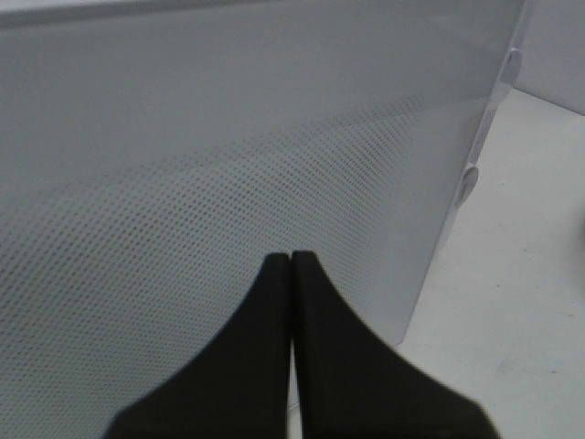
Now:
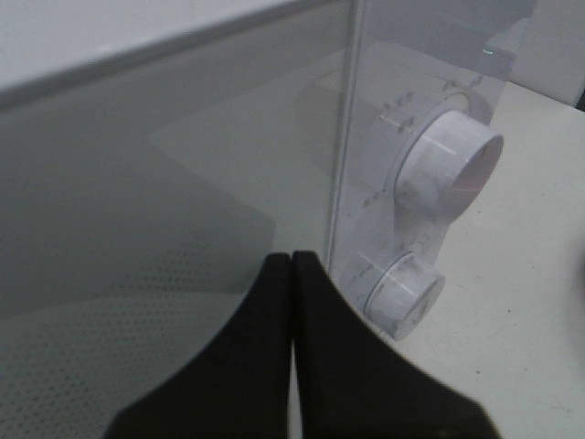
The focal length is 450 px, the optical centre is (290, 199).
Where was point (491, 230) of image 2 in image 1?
[499, 195]
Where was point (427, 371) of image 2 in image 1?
[446, 277]
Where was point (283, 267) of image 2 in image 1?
on the gripper
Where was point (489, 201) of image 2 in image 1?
[499, 176]
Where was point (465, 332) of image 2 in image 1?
[476, 256]
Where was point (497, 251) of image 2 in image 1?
[504, 209]
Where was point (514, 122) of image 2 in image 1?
[521, 124]
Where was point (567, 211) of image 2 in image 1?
[562, 187]
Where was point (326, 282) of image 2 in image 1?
on the gripper
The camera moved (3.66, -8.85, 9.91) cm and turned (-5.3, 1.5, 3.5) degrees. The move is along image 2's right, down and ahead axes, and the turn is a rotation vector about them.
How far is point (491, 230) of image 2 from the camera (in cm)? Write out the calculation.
Same point in image 1: (499, 195)
Lens distortion: small
With the camera's turn undone = (499, 195) rotated by (5.3, -1.5, -3.5) degrees = (484, 141)
Disparity in y = 141 - 230 = -89 px
Pixels from centre = 141 - 199 = -58 px
Depth = (focal length · move down - pixels from centre · move ahead) / disparity = (450 · (-8.85) - (-58) · 9.91) / (-89) = (-3982.5 - (-574.78)) / (-89) = -3407.72 / (-89) = 38.3 cm
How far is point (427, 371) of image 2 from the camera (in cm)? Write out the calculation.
Same point in image 1: (446, 277)
Lens distortion: small
With the camera's turn undone = (446, 277) rotated by (5.3, -1.5, -3.5) degrees = (434, 225)
Disparity in y = 225 - 371 = -146 px
Pixels from centre = 225 - 199 = 26 px
Depth = (focal length · move down - pixels from centre · move ahead) / disparity = (450 · (-8.85) - 26 · 9.91) / (-146) = (-3982.5 - 257.66) / (-146) = -4240.16 / (-146) = 29.0 cm
